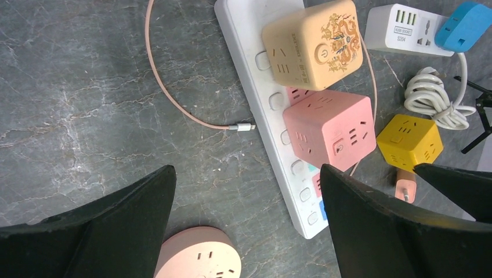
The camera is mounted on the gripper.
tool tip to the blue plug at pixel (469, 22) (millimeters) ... 359
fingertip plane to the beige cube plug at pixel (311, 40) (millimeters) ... 88
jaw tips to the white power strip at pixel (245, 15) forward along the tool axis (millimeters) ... 136
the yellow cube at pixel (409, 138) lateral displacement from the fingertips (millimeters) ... right: 225
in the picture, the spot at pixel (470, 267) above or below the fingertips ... below
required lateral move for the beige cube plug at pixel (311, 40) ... right
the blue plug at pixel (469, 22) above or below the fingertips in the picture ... above
